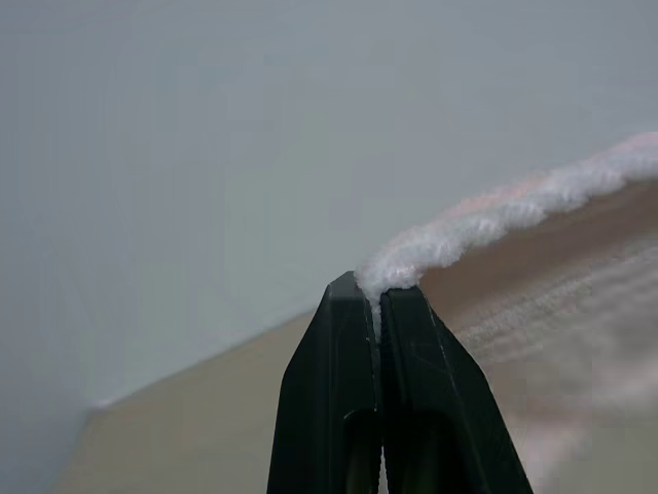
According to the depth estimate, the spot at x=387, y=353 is 7cm from the camera.
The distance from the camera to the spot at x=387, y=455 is 7cm.
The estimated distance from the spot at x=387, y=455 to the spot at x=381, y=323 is 2cm.
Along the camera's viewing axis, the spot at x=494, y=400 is 6cm out.
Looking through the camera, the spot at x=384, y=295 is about 8cm away.
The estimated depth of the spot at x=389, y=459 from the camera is 7cm.
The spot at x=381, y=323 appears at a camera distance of 7cm.
